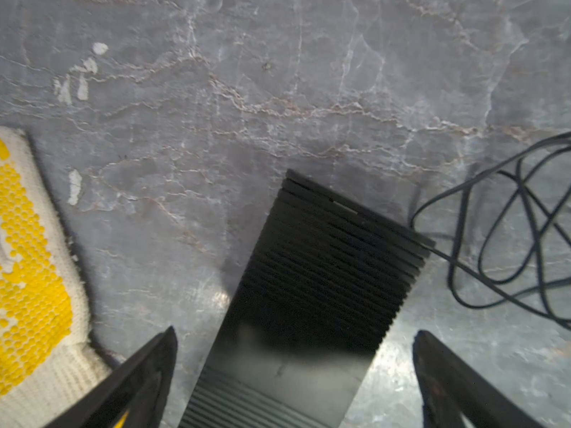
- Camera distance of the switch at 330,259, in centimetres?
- 10.0 cm
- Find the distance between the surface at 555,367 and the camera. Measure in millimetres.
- 125 mm
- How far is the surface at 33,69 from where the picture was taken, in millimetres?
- 126 mm
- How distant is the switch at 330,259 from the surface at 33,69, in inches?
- 6.9 in
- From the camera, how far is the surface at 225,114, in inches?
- 4.8 in
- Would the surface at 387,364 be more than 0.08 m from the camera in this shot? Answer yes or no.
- Yes
